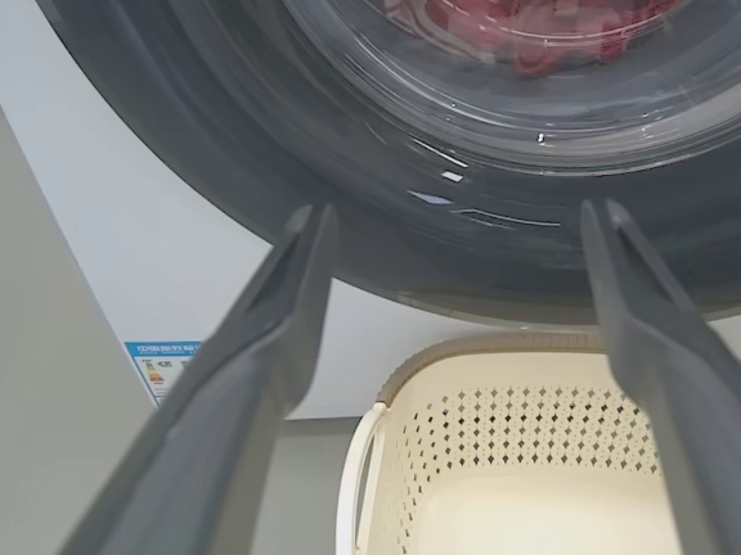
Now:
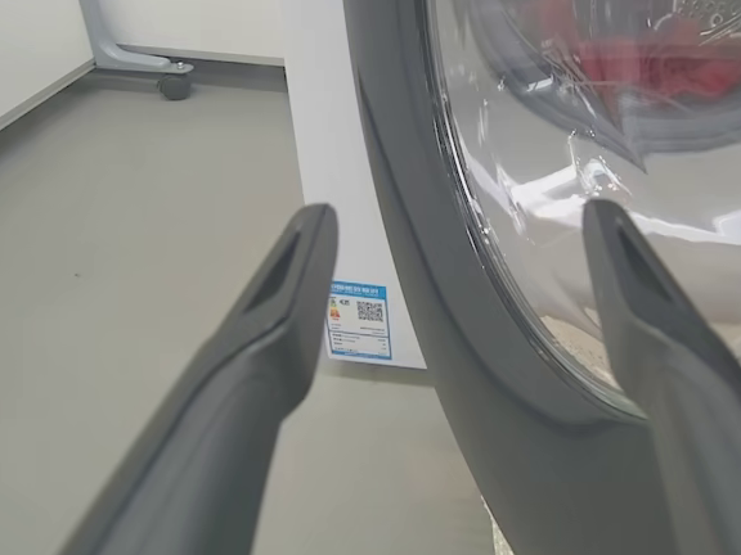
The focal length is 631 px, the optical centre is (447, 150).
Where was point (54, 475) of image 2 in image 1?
out of view
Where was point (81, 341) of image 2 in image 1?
out of view
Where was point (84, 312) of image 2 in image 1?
out of view
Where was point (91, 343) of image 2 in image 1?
out of view
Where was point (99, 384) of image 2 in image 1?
out of view
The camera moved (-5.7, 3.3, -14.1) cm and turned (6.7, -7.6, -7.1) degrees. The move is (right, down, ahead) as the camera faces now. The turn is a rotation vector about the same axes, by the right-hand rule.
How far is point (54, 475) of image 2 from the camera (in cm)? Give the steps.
Same point in image 1: out of view, so can't triangulate
Depth by eye ≈ 48.7 cm
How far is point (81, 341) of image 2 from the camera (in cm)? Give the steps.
Same point in image 1: out of view, so can't triangulate
Depth by eye ≈ 59.0 cm
